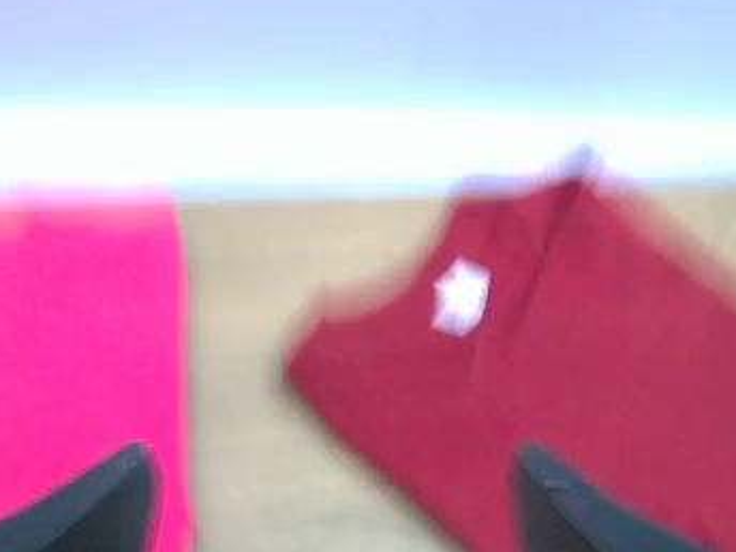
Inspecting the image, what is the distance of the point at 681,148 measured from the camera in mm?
633

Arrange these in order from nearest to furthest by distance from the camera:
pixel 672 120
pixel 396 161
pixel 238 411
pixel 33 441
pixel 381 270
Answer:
pixel 33 441, pixel 238 411, pixel 381 270, pixel 396 161, pixel 672 120

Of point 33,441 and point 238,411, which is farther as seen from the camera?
point 238,411

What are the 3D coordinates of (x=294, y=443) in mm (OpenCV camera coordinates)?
(-39, 90, 440)

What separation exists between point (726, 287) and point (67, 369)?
41.9cm

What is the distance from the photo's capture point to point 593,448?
0.467 m

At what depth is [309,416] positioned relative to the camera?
452 mm

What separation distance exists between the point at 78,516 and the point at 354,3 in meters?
0.428

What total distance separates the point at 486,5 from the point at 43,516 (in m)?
0.461

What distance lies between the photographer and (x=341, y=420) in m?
0.449

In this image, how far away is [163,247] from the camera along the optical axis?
461mm

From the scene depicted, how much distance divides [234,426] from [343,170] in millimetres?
198

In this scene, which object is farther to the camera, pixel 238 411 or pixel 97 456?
pixel 238 411

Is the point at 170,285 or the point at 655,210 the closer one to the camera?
the point at 170,285

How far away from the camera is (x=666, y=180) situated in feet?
2.014

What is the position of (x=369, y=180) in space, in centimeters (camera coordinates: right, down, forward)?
(0.1, -6.1, 55.8)

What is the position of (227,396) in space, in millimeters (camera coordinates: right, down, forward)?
(-76, 66, 449)

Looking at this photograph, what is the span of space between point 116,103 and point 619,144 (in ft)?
1.155

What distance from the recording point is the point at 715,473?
473mm

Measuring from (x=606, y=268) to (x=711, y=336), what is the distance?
0.078 meters

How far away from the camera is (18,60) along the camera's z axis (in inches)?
18.96

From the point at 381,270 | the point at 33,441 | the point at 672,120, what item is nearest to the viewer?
the point at 33,441

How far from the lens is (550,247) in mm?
547
